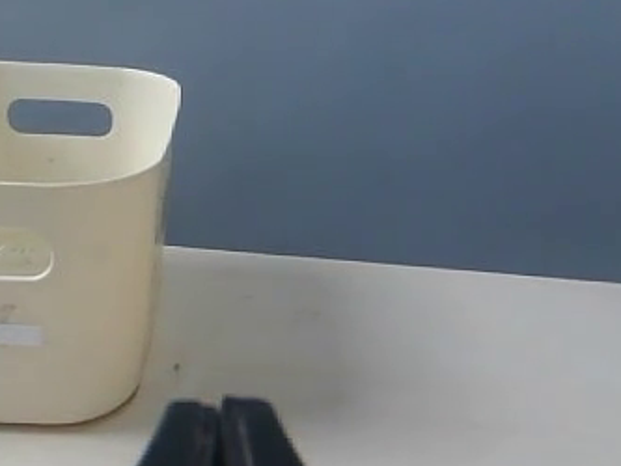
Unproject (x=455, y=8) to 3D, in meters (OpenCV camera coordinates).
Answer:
(0.141, -0.219, 0.913)

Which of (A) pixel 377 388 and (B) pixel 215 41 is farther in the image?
(B) pixel 215 41

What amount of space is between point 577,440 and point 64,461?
0.268 m

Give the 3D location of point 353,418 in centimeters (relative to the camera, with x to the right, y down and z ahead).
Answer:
(2.3, 10.1, 50.7)

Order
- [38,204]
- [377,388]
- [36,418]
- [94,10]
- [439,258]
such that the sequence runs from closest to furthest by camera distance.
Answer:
[38,204]
[36,418]
[377,388]
[94,10]
[439,258]

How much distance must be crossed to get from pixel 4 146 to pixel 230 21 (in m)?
0.341

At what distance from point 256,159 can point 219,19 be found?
0.153 metres

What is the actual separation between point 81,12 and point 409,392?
0.563 meters

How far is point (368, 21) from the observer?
0.917m

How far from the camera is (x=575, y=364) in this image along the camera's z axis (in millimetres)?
580

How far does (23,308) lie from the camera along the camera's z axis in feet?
1.443

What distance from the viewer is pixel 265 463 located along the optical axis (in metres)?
0.098

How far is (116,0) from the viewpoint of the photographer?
903 mm

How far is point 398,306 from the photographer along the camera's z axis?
63.3 centimetres

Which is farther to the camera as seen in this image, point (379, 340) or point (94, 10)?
point (94, 10)

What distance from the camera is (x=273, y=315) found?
23.92 inches

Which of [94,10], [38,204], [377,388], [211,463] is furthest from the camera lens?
[94,10]

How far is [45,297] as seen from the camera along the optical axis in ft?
1.437

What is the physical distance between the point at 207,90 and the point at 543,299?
1.424 ft

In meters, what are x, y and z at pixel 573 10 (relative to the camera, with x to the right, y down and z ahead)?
(0.251, -0.215, 0.916)

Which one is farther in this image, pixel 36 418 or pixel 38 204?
pixel 36 418

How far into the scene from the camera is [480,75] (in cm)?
94.1

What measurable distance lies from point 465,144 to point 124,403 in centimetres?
57.0
